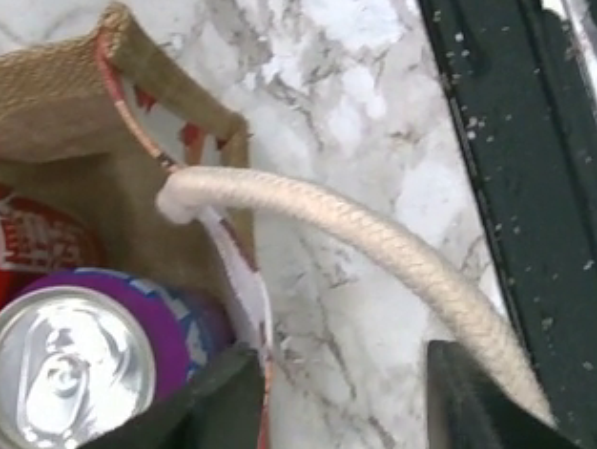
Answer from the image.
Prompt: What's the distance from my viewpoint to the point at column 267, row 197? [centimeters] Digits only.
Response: 17.1

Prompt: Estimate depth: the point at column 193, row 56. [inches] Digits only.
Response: 13.8

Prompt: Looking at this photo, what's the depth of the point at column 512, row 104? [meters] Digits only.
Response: 0.338

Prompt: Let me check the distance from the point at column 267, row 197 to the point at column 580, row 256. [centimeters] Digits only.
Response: 20.7

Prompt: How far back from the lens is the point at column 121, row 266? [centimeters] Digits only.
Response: 34.2

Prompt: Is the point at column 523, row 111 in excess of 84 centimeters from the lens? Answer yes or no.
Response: No.

